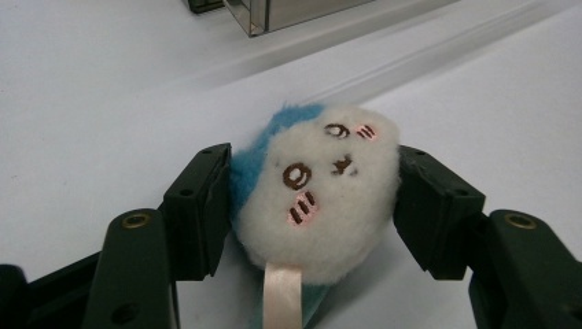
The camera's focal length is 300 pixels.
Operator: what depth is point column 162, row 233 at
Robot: The depth is 6.3 cm.
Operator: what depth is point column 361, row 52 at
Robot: The depth is 16.3 cm.
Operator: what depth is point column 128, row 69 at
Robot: The depth is 14.3 cm.
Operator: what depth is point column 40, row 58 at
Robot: The depth is 14.3 cm.
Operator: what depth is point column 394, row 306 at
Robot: The depth is 10.0 cm.
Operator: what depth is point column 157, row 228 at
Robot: The depth is 6.4 cm.
